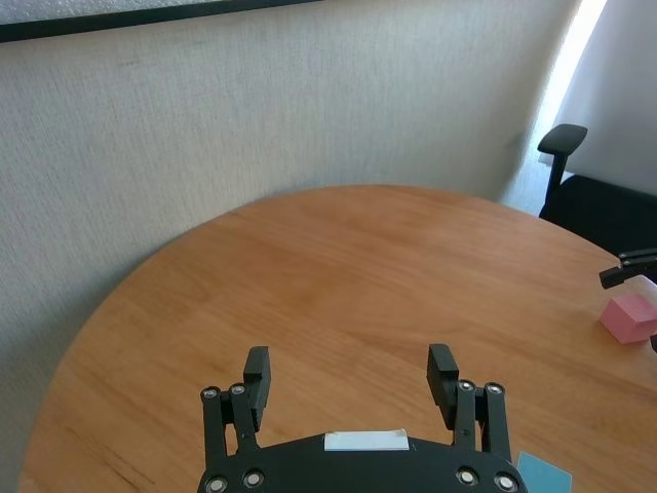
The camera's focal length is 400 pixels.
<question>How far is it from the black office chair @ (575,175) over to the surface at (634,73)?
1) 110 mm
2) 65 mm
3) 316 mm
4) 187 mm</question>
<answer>3)</answer>
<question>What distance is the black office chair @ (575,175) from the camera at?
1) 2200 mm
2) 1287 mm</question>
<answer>2)</answer>
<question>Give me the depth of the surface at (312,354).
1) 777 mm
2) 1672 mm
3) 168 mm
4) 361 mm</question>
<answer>4)</answer>
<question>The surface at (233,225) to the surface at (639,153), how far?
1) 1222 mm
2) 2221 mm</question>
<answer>1)</answer>
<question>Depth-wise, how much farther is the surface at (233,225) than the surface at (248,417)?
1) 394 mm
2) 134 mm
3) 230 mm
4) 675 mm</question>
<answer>1)</answer>
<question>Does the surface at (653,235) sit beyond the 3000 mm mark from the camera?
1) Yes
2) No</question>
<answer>2)</answer>
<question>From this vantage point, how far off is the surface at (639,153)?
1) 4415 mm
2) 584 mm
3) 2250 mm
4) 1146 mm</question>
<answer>4)</answer>
